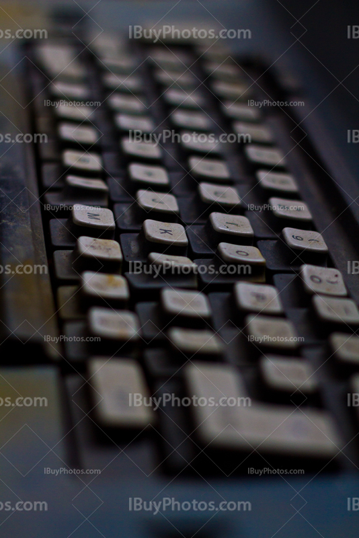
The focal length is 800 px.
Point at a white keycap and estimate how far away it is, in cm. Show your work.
Pixel: (254, 418)
Opposite edges: (188, 391), (337, 452)
Apparent size = √((337 − 188)² + (452 − 391)²) = 161 px
Actual size ≈ 3.2 cm
Distance = focal length × actual size ÷ apparent size = 800 × 3.2 ÷ 161 = 15.9 cm
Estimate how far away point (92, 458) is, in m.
0.159
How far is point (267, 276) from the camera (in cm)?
20.5
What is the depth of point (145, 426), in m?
0.159
